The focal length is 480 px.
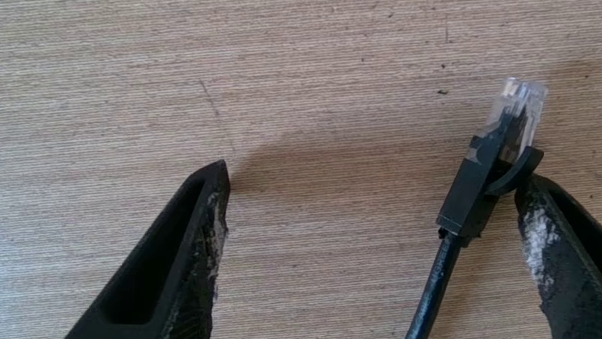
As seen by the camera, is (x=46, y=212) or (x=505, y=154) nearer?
(x=505, y=154)

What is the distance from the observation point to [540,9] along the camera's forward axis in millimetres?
126

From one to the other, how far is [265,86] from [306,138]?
0.060 ft

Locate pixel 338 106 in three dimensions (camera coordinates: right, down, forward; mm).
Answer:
(11, -17, 133)

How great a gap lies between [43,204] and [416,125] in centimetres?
11.1

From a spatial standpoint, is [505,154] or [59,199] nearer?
[505,154]

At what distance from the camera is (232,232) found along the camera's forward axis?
0.141 meters

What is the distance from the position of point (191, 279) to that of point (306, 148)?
60mm

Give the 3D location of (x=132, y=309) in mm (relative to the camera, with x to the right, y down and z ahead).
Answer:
(-29, 24, 82)

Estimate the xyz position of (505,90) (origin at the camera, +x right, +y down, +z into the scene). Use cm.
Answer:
(5.6, -2.2, 12.8)

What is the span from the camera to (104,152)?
14.1 centimetres

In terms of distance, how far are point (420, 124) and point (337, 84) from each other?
26mm

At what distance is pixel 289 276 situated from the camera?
0.466 ft

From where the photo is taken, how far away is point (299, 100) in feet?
0.439

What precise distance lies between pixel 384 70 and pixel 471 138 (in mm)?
31

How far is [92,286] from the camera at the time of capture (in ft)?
0.482

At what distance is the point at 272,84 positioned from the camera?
13.4 cm

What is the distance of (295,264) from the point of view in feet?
0.464

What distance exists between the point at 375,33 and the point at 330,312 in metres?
0.083

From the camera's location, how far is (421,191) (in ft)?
0.441
